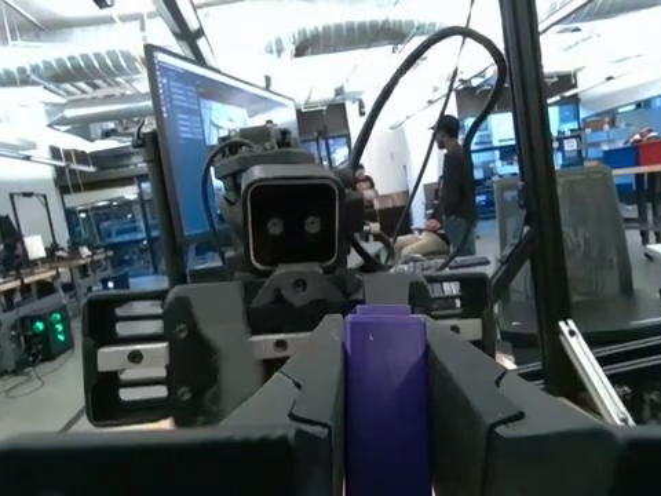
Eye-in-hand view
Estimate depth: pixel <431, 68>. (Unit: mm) 4892
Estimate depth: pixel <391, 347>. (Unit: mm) 89
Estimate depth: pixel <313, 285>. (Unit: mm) 199
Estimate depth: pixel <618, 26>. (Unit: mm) 4807
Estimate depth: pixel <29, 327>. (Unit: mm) 4034
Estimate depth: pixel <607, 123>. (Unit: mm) 4830
